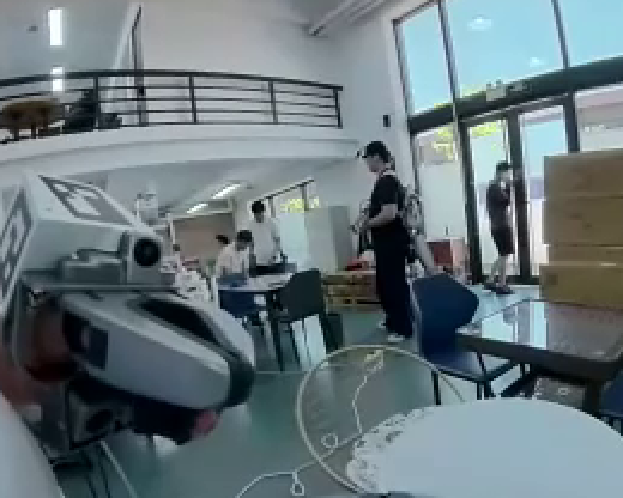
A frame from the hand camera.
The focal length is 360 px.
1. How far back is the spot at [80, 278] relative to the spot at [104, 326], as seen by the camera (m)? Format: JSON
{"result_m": 0.033}
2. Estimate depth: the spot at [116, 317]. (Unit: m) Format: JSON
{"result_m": 0.169}
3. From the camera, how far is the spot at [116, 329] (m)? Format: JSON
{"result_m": 0.162}
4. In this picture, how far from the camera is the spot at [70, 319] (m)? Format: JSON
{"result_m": 0.183}
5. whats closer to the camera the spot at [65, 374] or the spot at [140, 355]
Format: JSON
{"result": "spot at [140, 355]"}
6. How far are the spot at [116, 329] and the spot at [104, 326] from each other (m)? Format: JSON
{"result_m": 0.008}
